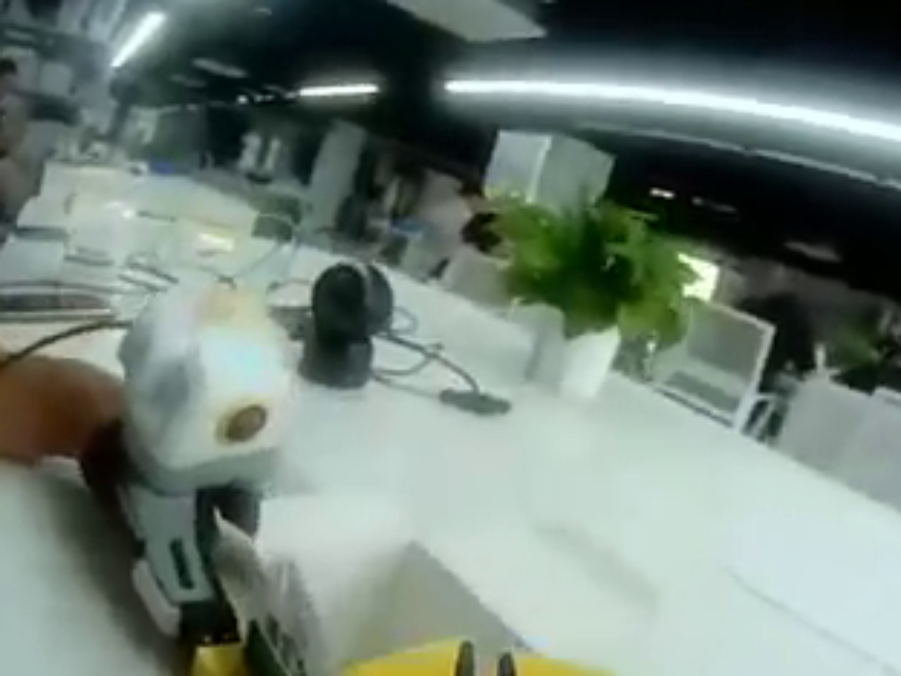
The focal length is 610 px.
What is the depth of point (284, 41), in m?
4.619
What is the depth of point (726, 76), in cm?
343.2
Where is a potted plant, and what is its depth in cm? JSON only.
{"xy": [590, 261], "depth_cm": 90.5}
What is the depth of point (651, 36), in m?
3.417
